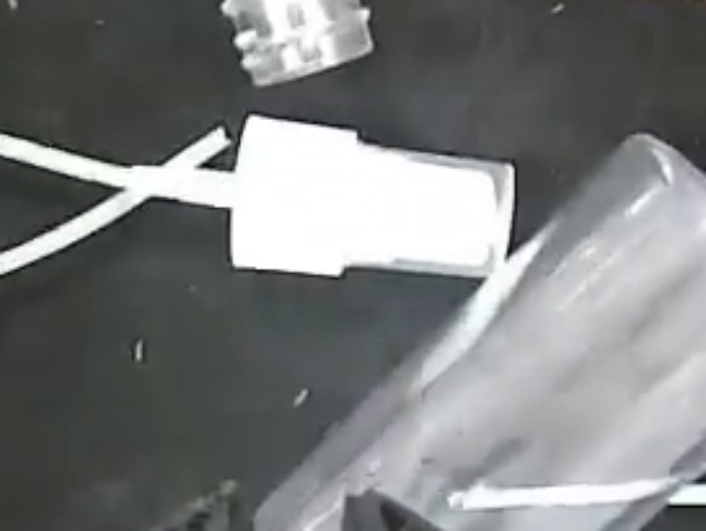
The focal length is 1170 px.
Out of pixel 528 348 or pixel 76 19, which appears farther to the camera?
pixel 76 19

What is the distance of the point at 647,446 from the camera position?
0.540 ft

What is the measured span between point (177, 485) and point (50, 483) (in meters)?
0.023

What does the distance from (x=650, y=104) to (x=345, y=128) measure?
0.048 m

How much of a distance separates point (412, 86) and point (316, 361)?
1.86 inches

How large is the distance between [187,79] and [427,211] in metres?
0.046

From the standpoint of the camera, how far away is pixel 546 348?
0.166 meters

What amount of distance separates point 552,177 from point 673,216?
30 millimetres

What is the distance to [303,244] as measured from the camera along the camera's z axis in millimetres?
178

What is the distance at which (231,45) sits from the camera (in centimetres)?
19.0

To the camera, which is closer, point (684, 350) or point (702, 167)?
point (684, 350)

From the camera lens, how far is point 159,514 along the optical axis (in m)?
0.202

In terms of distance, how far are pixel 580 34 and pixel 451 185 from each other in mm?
32

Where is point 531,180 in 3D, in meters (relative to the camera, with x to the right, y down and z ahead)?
(0.028, -0.013, 0.188)

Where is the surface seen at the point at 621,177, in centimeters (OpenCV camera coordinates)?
(3.9, -1.3, 17.0)

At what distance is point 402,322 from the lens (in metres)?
0.193

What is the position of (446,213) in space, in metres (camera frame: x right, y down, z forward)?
(0.014, -0.008, 0.177)

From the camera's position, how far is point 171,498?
20.2 cm

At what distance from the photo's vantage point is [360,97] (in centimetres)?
18.9

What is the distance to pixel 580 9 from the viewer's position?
184 millimetres
